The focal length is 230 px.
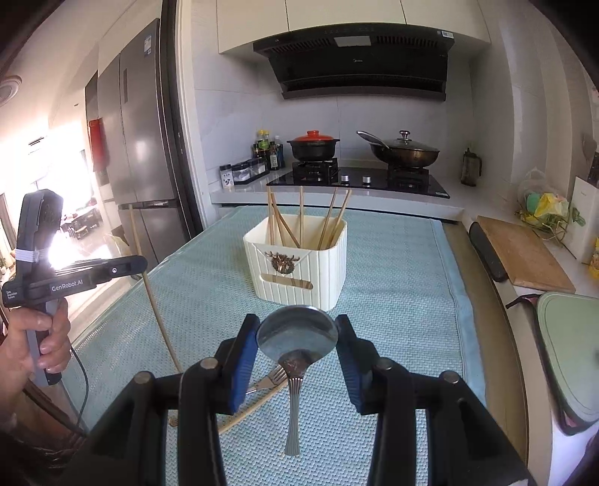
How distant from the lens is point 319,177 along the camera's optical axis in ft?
3.179

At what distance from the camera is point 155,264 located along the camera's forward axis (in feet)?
4.559

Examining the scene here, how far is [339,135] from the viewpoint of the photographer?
114.2cm

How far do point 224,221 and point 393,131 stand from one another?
978mm

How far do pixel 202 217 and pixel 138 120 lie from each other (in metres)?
0.674

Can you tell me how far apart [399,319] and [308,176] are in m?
0.795

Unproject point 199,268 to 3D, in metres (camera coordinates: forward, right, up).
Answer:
(0.538, -0.240, -0.025)

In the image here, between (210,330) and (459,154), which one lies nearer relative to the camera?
(210,330)

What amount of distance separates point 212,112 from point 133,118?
0.490 metres

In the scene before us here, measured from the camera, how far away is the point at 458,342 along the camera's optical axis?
284 millimetres

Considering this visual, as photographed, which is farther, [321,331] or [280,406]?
[280,406]

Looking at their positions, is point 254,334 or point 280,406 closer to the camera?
point 254,334

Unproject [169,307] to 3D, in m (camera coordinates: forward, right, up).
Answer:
(0.425, -0.264, -0.102)

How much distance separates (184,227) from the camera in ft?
3.434

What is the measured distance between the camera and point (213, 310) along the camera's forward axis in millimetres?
412

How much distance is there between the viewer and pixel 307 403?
24.9 cm

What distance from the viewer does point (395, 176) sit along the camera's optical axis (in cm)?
84.0

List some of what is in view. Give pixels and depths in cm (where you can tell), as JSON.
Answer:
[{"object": "cutting board", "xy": [524, 258]}, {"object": "light blue mat", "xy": [393, 298], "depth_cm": 38.4}, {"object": "cream ribbed holder", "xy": [299, 276], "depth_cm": 35.8}, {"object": "fork", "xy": [267, 381], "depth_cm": 28.0}, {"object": "metal spoon", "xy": [297, 330], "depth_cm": 11.0}, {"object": "stove", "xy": [359, 179]}]
